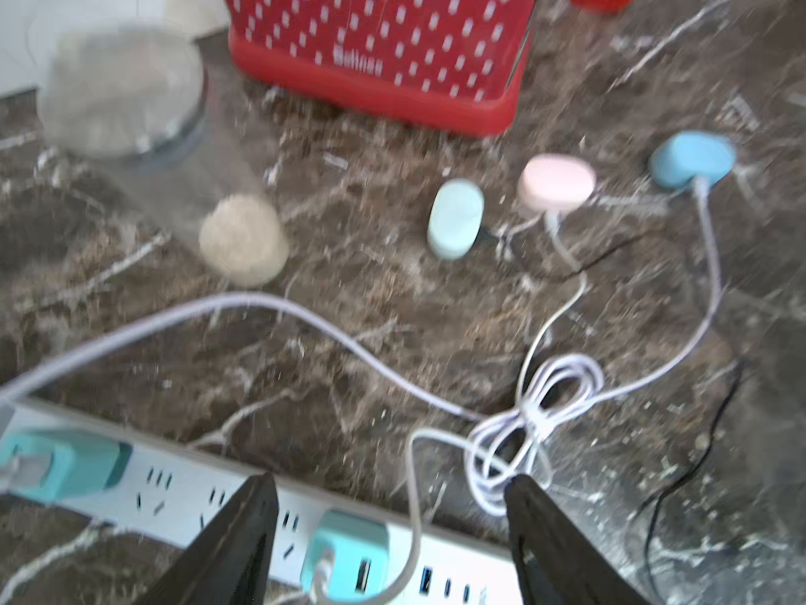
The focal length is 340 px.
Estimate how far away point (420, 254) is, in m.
0.291
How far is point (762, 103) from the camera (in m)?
0.341
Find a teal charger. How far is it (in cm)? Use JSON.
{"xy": [87, 459], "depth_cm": 18.2}
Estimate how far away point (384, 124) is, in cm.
33.1
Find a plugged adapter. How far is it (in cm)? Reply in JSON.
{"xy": [349, 538], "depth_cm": 16.4}
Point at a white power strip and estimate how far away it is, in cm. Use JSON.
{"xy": [175, 486], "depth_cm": 20.9}
